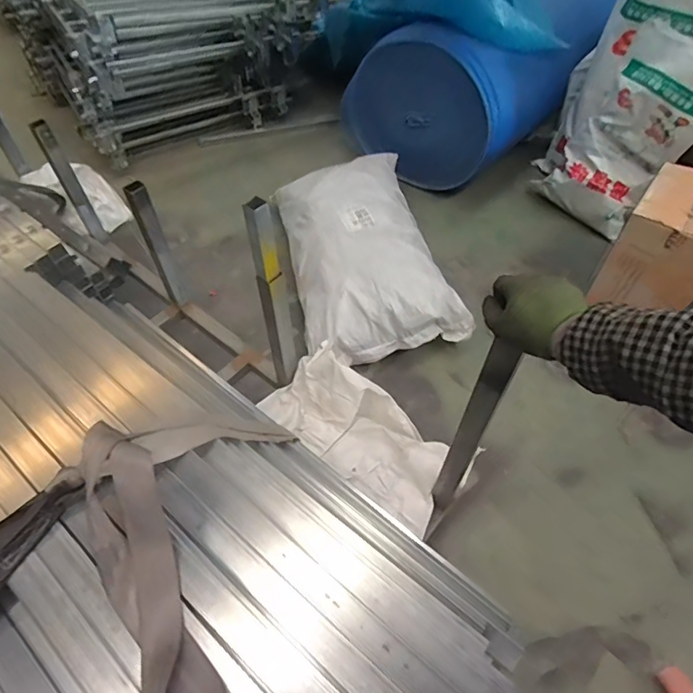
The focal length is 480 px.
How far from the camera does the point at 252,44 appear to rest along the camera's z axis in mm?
2041

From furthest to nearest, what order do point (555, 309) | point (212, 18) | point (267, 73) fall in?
1. point (267, 73)
2. point (212, 18)
3. point (555, 309)

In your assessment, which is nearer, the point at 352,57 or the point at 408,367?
the point at 408,367

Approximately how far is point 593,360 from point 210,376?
35.34 inches

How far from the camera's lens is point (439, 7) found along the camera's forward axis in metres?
1.60

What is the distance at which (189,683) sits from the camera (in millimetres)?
516

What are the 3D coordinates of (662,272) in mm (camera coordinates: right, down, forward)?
(924, -218, 1406)

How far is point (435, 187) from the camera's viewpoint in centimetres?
203.0

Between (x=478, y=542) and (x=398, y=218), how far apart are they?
101.3cm

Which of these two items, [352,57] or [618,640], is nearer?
[618,640]

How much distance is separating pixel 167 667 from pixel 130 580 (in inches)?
4.11

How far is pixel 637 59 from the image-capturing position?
1.57 meters

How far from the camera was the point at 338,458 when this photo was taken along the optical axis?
1.07m

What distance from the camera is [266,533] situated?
64.9 cm

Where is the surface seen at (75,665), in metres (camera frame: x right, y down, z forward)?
(-0.299, 0.353, 0.531)

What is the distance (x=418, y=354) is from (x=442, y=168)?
0.90m

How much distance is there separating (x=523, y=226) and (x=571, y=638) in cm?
145.9

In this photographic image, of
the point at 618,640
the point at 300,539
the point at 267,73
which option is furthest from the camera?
the point at 267,73

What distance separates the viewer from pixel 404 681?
54.6 centimetres

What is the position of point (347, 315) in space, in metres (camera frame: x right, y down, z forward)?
(0.003, -0.091, 1.416)

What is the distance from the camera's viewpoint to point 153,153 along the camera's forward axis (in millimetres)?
2169

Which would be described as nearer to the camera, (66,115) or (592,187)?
(592,187)

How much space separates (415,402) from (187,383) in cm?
70.8
